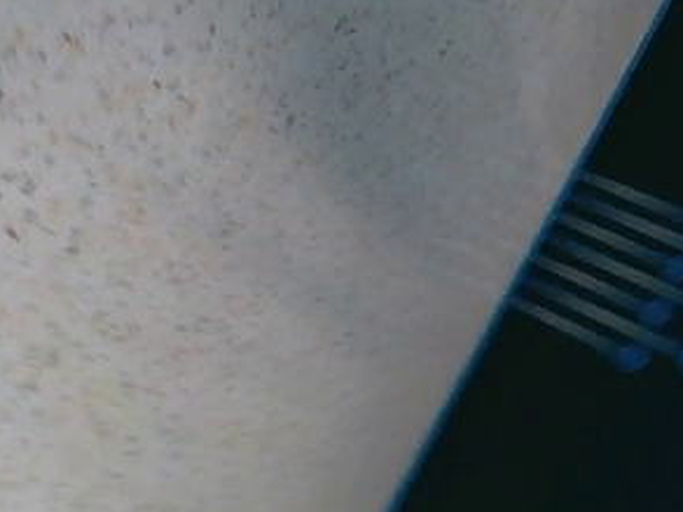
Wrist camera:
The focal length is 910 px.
Operator: the surface at (12, 188) or the surface at (141, 445) nearer to camera
1. the surface at (141, 445)
2. the surface at (12, 188)
Robot: 2
Operator: Measure how far the surface at (141, 445) and the surface at (167, 8) are from each other.
1. 29 centimeters
2. 14 centimeters
3. 7 centimeters
Robot: 2
Operator: depth of the surface at (520, 267)
1. 175 centimeters
2. 39 centimeters
3. 106 centimeters
4. 64 centimeters
Robot: 4
